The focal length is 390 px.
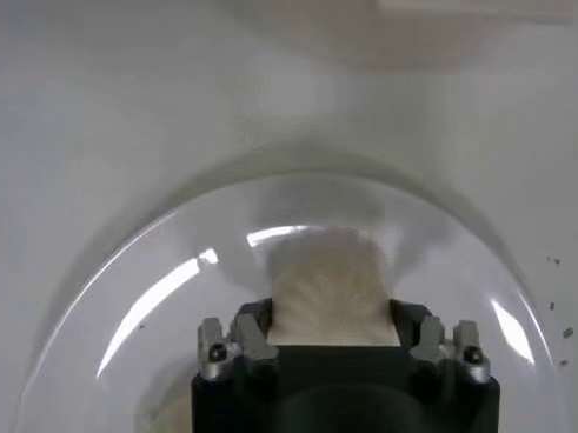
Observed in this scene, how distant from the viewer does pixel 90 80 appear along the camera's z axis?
0.805 feet

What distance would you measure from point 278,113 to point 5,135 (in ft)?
0.54

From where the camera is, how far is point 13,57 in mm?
244

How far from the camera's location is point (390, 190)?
0.749 ft

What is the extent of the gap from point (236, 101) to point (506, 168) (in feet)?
0.62

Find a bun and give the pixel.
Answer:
[332, 293]

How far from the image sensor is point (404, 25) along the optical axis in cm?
25.8

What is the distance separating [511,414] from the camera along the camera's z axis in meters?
0.24

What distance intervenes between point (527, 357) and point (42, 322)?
30.2 centimetres

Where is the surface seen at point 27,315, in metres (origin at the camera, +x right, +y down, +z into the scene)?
(-0.154, 0.059, 0.236)

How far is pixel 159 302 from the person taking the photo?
0.23 meters

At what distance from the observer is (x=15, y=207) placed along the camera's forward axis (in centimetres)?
23.9

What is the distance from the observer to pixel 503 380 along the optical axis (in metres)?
0.24

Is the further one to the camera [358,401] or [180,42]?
[180,42]

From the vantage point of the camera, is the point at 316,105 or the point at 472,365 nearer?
the point at 472,365

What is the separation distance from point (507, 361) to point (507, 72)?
19.8 centimetres

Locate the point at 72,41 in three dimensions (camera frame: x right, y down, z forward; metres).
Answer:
(-0.134, -0.108, 0.246)
